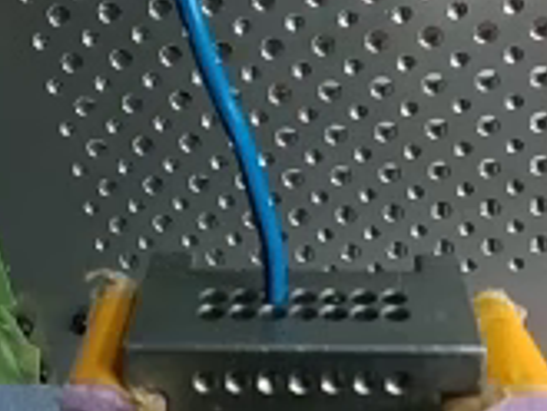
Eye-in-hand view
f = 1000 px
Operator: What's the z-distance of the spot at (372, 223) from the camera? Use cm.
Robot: 42.0 centimeters
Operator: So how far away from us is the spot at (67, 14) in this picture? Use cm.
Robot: 38.4 centimeters
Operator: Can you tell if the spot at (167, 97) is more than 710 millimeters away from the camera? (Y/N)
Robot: N
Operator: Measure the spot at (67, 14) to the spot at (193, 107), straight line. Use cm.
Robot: 6.0 centimeters
